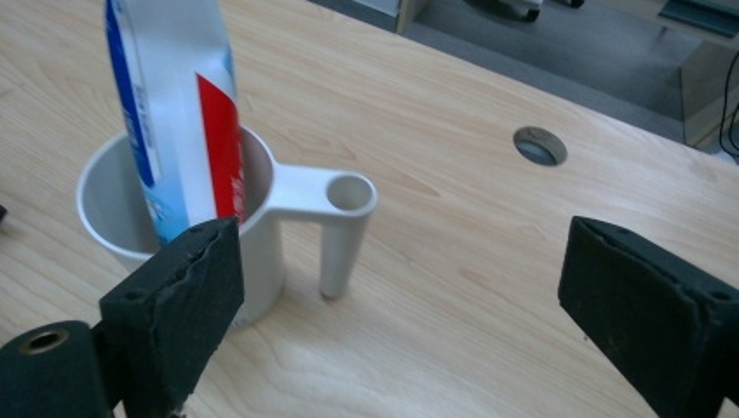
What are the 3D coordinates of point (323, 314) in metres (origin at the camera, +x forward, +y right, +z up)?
(0.226, -0.027, -0.063)

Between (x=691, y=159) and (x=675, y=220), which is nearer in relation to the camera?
(x=675, y=220)

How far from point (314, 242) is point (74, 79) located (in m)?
0.255

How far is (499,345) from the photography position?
0.228 meters

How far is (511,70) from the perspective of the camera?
58.58 inches

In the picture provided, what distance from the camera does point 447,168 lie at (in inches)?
12.13

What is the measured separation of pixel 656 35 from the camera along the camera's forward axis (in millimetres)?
1820

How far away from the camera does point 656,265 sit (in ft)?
0.221

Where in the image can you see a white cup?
[264,256]

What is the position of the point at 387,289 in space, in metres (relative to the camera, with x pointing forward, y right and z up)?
(0.240, 0.012, -0.052)

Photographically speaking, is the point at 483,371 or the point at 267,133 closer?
the point at 483,371

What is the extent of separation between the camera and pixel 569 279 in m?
0.089

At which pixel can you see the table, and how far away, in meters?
(454, 216), 0.280 meters

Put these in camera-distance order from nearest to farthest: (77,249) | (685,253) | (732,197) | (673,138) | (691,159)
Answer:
1. (77,249)
2. (685,253)
3. (732,197)
4. (691,159)
5. (673,138)

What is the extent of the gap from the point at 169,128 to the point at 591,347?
26.2 cm

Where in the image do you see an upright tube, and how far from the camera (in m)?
(180, 105), 0.143 m

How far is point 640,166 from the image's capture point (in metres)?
0.340

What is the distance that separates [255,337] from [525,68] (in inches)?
62.98

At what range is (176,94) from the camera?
14.2 cm
